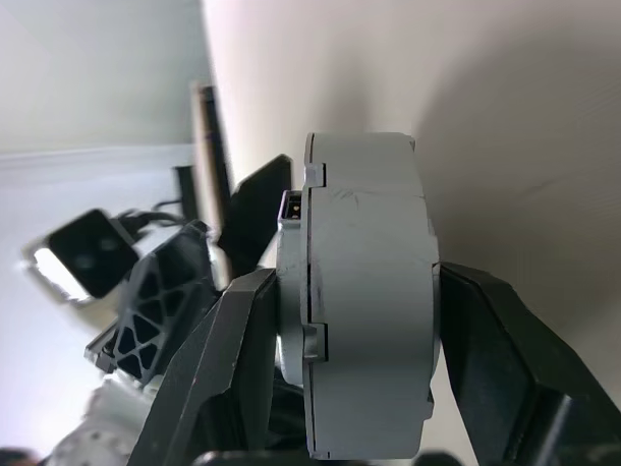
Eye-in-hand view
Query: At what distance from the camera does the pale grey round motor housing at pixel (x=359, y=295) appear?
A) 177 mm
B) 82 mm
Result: B
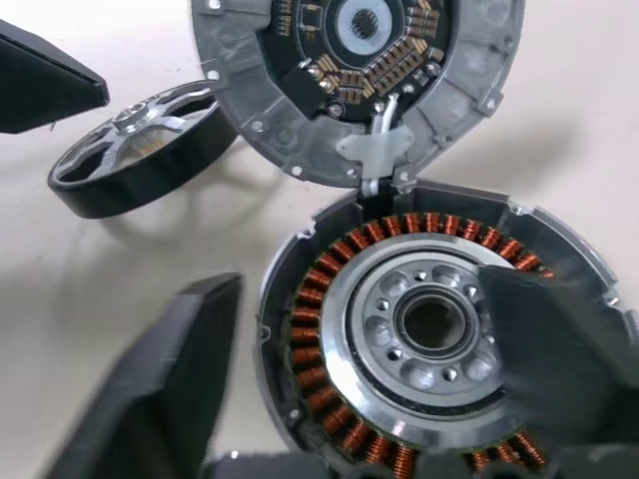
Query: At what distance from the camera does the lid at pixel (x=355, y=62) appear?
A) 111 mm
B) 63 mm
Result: A
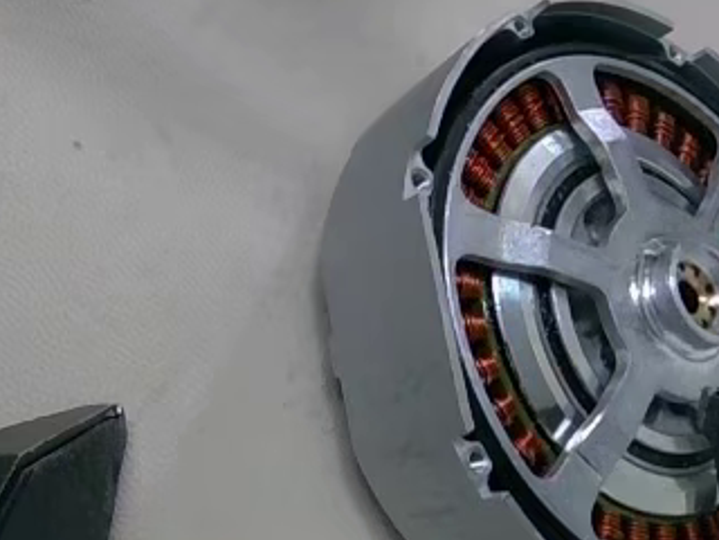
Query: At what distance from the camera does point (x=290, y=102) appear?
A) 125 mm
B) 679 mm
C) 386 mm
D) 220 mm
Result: A
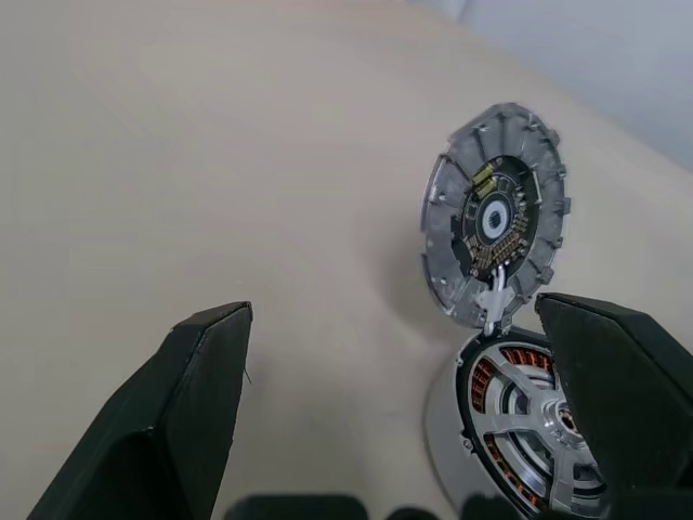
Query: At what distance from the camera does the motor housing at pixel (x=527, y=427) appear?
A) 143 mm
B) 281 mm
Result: A
